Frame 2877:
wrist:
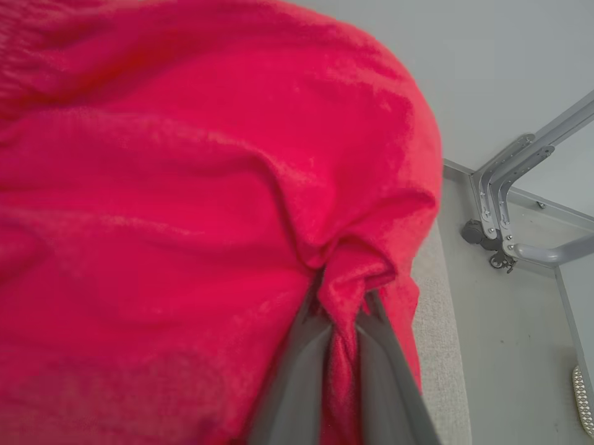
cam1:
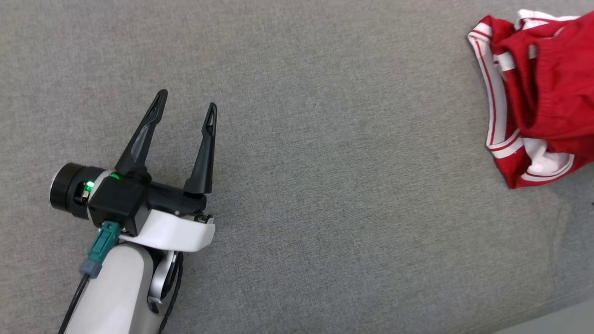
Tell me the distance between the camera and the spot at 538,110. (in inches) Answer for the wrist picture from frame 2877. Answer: It's roughly 24 inches from the lens.
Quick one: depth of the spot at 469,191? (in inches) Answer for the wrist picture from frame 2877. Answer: I'd estimate 29 inches.
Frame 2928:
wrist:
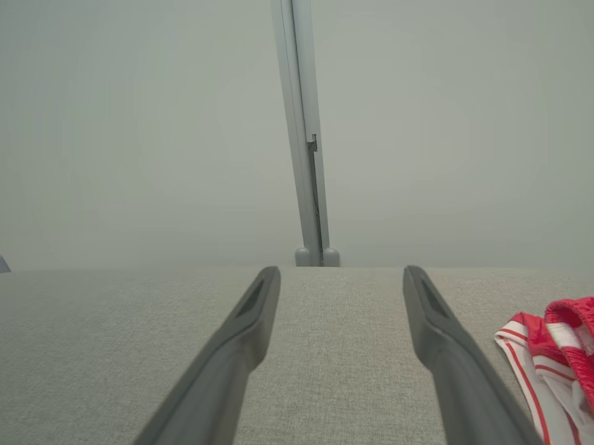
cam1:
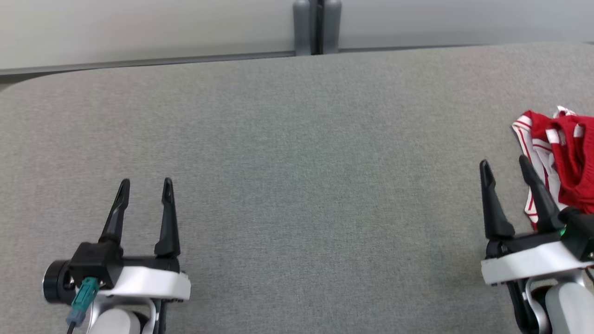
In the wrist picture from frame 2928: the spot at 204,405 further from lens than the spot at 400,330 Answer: No.
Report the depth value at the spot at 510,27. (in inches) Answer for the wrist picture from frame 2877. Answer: Roughly 20 inches.
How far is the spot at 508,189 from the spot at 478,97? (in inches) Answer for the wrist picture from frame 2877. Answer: Close to 11 inches.
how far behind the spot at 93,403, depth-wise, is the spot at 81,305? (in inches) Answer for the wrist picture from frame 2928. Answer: The spot at 81,305 is farther by 6 inches.
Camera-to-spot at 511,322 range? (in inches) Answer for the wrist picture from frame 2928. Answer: 9 inches.
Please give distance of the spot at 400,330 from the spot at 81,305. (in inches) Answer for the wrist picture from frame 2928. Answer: Straight line: 15 inches.
